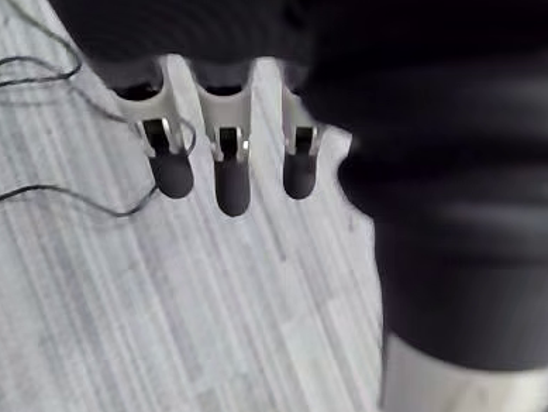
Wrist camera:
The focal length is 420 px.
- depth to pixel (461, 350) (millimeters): 64
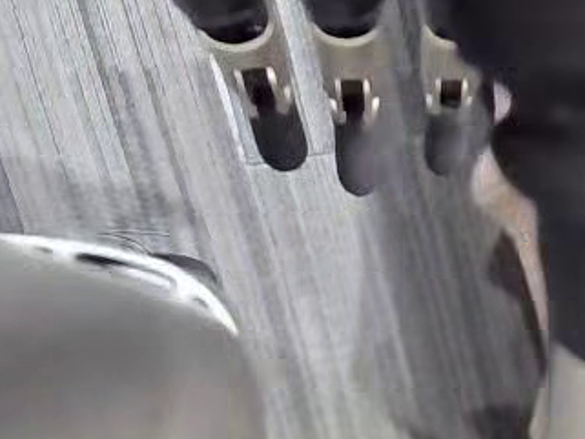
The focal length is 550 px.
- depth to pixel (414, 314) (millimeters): 586
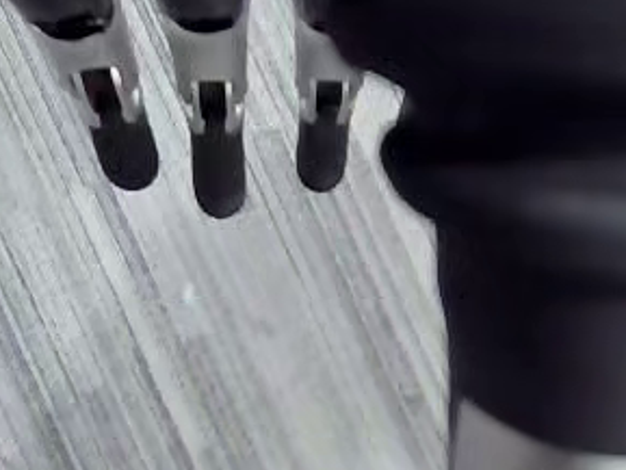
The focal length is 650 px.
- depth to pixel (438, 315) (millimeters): 704
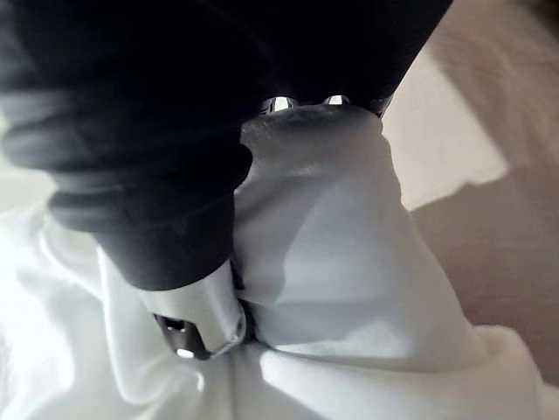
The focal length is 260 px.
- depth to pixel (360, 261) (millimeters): 84
